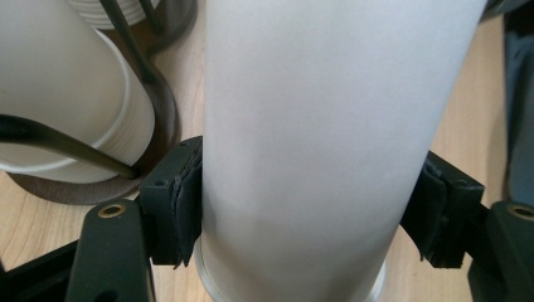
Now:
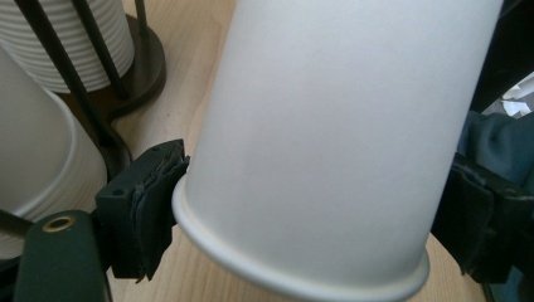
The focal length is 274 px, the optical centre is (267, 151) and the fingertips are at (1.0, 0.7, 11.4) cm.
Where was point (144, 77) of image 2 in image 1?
[176, 9]
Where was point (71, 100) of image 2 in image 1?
[115, 37]
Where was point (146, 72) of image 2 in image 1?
[178, 3]
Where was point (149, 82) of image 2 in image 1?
[181, 15]
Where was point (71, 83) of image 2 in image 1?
[119, 27]
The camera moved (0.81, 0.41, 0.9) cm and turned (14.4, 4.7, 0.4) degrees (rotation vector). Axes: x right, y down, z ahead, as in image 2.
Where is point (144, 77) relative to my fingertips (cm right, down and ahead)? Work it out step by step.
In image 1: (176, 9)
Lens distortion: small
Without the rotation = (176, 9) rotated by (-14.4, -4.7, -0.4) degrees = (159, 86)
Disparity in x = 159 - 144 = 15 px
Pixels from centre = 159 - 267 = -108 px
Depth = (focal length × move right - pixels from centre × move ahead) / disparity = (274 × 0.81 - (-108) × 0.9) / 15 = (221.94 - (-97.2)) / 15 = 319.14 / 15 = 21.3 cm
Right of the camera = (x - centre x) × depth / focal length = (144 - 267) × 21.3 / 274 = -9.6 cm
Down from the camera = (y - centre y) × depth / focal length = (77 - 151) × 21.3 / 274 = -5.8 cm
From the fingertips = (right, down, depth) - fingertips = (-9.6, -5.8, 21.3) - (1.0, 0.7, 11.4) = (-10.6, -6.5, 9.9) cm
If I closed now, would that point be between the fingertips? no
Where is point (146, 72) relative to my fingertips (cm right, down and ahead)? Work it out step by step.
In image 1: (178, 3)
Lens distortion: small
Without the rotation = (178, 3) rotated by (-14.4, -4.7, -0.4) degrees = (161, 81)
Disparity in x = 161 - 146 = 15 px
Pixels from centre = 161 - 267 = -106 px
Depth = (focal length × move right - pixels from centre × move ahead) / disparity = (274 × 0.81 - (-106) × 0.9) / 15 = (221.94 - (-95.4)) / 15 = 317.34 / 15 = 21.2 cm
Right of the camera = (x - centre x) × depth / focal length = (146 - 267) × 21.2 / 274 = -9.4 cm
Down from the camera = (y - centre y) × depth / focal length = (72 - 151) × 21.2 / 274 = -6.1 cm
From the fingertips = (right, down, depth) - fingertips = (-9.4, -6.1, 21.2) - (1.0, 0.7, 11.4) = (-10.4, -6.8, 9.8) cm
If I closed now, would that point be between the fingertips? no
